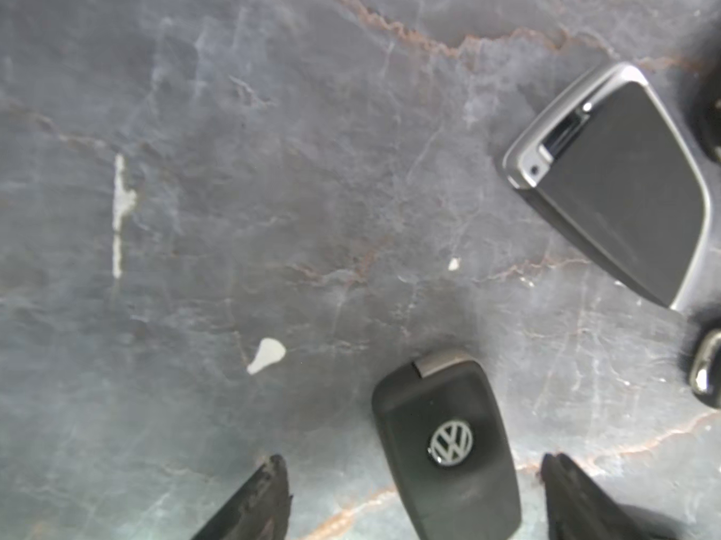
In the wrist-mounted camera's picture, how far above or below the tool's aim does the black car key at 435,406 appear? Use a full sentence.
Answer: To bring the jaws onto the black car key at 435,406 vertically in the wrist view, the gripper should travel 1.4 centimetres up.
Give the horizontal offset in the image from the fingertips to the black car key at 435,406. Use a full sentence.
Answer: The left-right offset of the black car key at 435,406 with respect to the end effector is 0.5 centimetres right.
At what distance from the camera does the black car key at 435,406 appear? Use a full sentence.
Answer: The black car key at 435,406 sits 9.5 centimetres from the camera.
